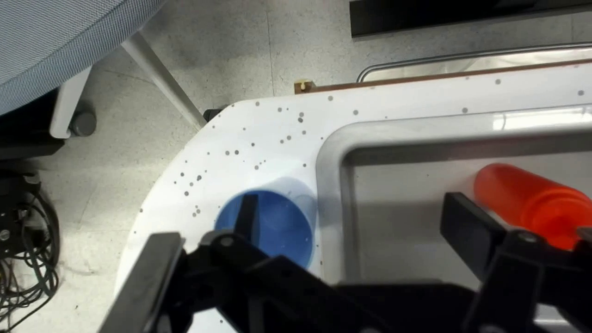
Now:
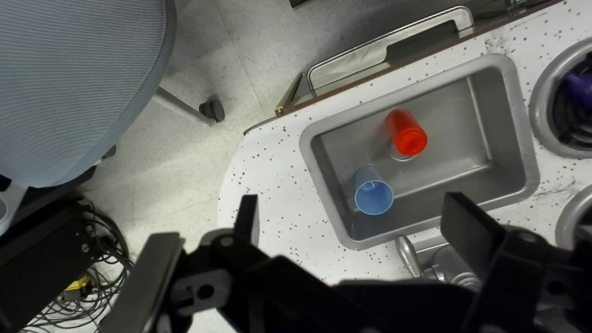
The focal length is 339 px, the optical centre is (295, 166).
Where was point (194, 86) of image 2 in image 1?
[209, 90]
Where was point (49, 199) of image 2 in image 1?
out of view
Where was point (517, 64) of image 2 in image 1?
out of view
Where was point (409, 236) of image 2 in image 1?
out of view
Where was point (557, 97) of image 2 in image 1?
out of view
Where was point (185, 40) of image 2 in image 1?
[219, 36]
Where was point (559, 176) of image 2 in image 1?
out of view
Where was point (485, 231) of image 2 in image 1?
on the gripper
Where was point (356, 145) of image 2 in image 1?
[410, 202]
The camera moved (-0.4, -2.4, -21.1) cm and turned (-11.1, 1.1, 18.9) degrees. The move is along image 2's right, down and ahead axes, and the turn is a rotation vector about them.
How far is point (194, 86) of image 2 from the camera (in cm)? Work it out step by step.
Same point in image 1: (209, 90)
Lens distortion: small
With the camera's turn undone = (209, 90) rotated by (11.1, -1.1, -18.9) degrees = (165, 54)
Shift in y = 54 - 86 = -32 px
Pixels from centre = 54 - 166 = -112 px
Depth = (focal length · move down - pixels from centre · move ahead) / shift = (339 · (-2.4) - (-112) · (-21.1)) / (-32) = (-813.6 - 2363.2) / (-32) = -3176.8 / (-32) = 99.3 cm
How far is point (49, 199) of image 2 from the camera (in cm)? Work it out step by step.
Same point in image 1: out of view, so can't triangulate
Estimated depth ≈ 93.5 cm
